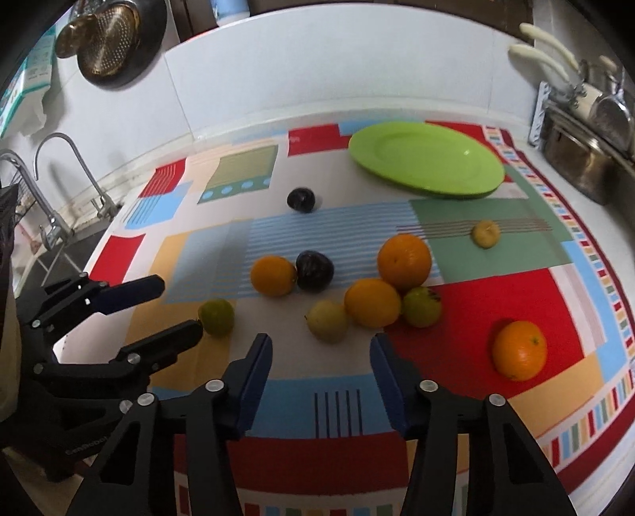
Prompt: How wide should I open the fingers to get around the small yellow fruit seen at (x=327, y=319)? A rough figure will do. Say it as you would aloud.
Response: twenty-eight millimetres

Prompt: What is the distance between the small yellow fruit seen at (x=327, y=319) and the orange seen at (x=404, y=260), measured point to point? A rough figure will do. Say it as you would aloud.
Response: sixty-four millimetres

